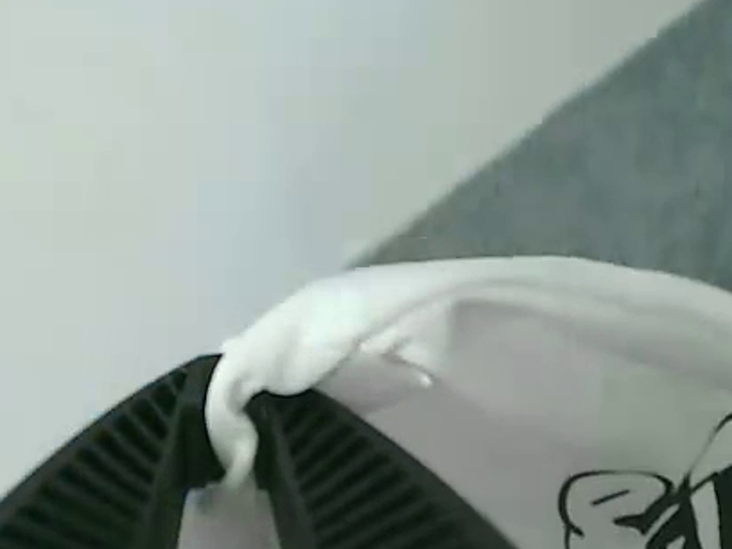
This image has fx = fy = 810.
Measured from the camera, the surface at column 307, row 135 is 488 mm away.
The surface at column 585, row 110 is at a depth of 574 mm.
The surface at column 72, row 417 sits 519 mm from the camera.
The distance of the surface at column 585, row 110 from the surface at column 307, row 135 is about 207 mm.
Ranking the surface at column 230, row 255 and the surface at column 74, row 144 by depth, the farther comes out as the surface at column 230, row 255.
